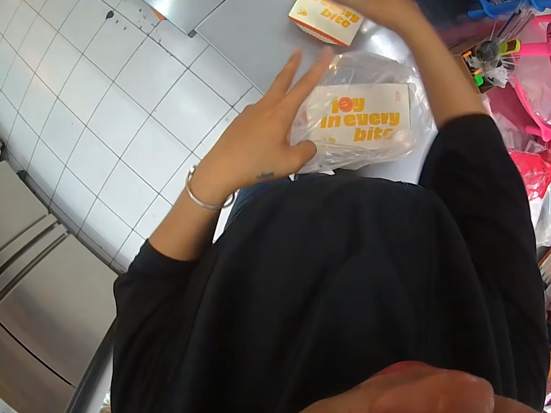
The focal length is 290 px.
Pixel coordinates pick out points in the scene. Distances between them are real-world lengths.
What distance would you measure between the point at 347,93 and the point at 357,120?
4.6 cm

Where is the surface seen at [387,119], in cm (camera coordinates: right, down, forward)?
(18.3, -14.5, 42.7)

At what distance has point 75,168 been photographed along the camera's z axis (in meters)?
1.419

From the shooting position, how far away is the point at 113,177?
4.741 feet

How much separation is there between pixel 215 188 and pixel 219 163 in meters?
0.023

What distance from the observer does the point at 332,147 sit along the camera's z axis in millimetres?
347

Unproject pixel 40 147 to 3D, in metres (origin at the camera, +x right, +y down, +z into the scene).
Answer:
(-1.539, -0.414, 1.355)

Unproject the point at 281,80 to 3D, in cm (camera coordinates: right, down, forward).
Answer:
(0.6, -13.9, 29.1)

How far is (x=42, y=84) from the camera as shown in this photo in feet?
4.070

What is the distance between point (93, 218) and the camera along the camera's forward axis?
151.7 centimetres

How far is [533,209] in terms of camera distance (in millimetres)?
524

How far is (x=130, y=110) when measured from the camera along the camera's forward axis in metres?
1.309

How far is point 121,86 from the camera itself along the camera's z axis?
4.099ft

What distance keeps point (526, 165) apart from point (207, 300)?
0.669 m

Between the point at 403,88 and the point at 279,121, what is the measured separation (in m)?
0.280

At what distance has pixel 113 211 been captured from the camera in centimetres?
149.2
